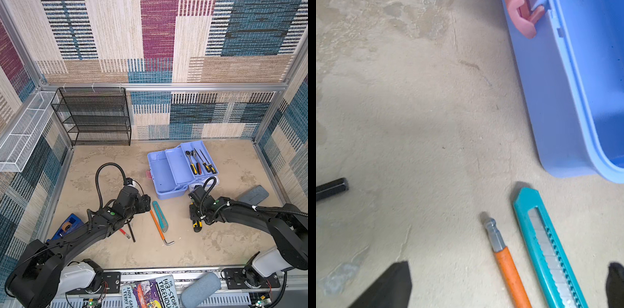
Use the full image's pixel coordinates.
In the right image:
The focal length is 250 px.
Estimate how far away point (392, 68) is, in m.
0.19
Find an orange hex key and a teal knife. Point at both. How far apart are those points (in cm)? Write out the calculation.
Orange hex key: at (519, 293), depth: about 17.4 cm
Teal knife: at (552, 268), depth: about 19.0 cm
Gap across the image: about 2.8 cm
Depth gap = 19.0 - 17.4 = 1.6 cm
Total distance = sqrt(gap across the image^2 + depth gap^2) = sqrt(2.8^2 + 1.6^2) = 3.2 cm
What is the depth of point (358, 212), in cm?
15.8
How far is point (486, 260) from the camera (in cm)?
18.1
